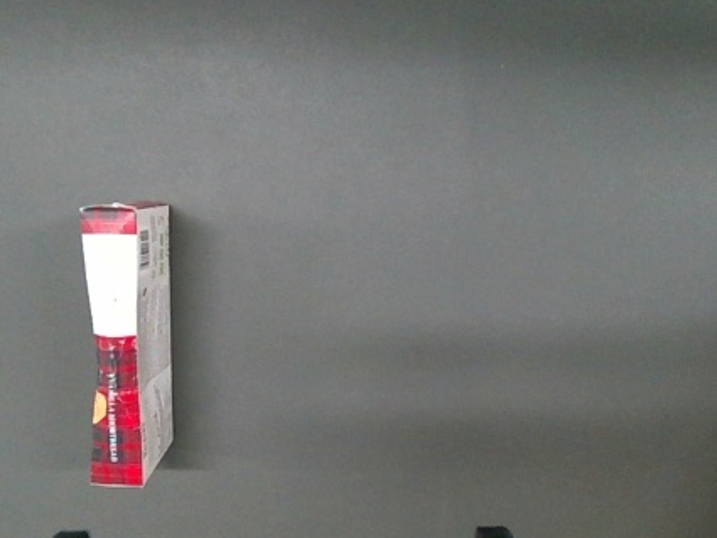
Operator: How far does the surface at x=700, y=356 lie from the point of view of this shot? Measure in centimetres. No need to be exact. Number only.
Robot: 57
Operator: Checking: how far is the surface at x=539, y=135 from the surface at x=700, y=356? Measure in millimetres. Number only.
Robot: 237
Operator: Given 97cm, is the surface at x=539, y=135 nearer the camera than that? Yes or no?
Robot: yes
